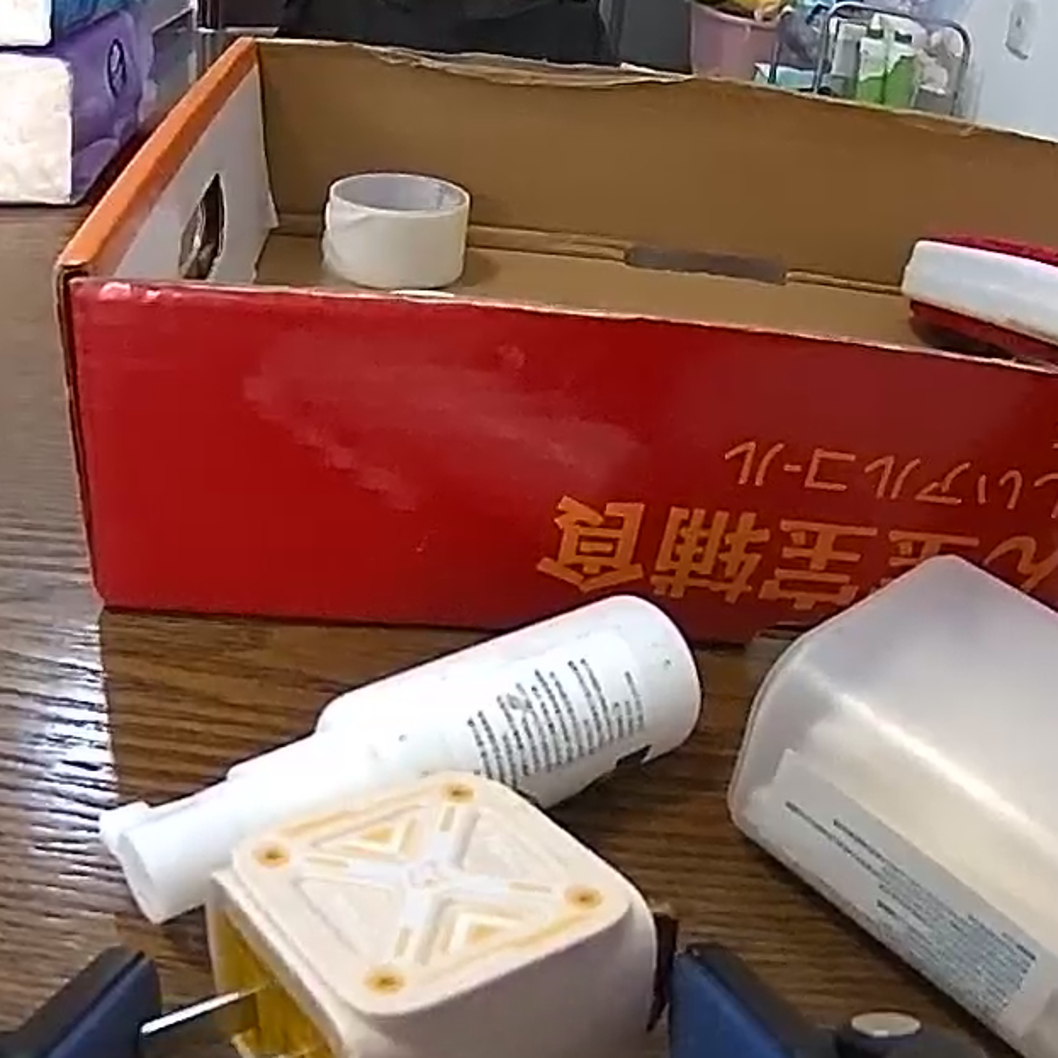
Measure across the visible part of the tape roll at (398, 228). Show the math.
Actual size ≈ 4.6 cm
Opposite edges: (321, 232), (467, 232)
Apparent size = 467 - 321 = 146 px
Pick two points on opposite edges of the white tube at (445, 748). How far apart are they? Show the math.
Actual size ≈ 9.7 cm
Opposite edges: (115, 864), (692, 662)
Apparent size = √((692 - 115)² + (864 - 662)²) = 611 px
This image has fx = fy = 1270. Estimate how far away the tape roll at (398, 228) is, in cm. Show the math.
Depth = focal length × actual size / apparent size = 1270 × 4.6 / 146 = 40.0 cm
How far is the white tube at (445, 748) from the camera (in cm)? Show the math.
Depth = focal length × actual size / apparent size = 1270 × 9.7 / 611 = 20.2 cm
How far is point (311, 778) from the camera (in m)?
0.182
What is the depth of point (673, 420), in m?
0.216
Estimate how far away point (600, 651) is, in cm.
20.2
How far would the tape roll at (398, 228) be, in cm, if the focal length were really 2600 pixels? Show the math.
Depth = focal length × actual size / apparent size = 2600 × 4.6 / 146 = 81.9 cm
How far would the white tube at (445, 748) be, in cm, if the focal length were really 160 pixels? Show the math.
Depth = focal length × actual size / apparent size = 160 × 9.7 / 611 = 2.5 cm
